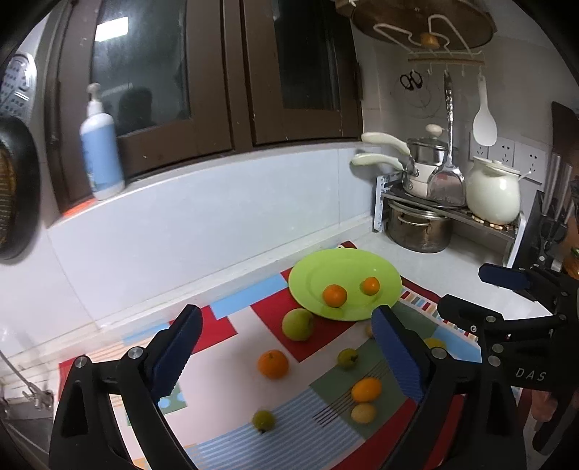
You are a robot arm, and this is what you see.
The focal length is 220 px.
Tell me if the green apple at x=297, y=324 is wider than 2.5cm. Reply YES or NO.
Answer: YES
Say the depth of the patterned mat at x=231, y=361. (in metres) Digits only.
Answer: 0.291
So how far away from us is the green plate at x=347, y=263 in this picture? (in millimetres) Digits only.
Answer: 472
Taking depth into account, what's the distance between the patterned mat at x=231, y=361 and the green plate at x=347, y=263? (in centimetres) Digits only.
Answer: 30.9
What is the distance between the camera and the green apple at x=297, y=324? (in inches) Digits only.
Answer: 11.9
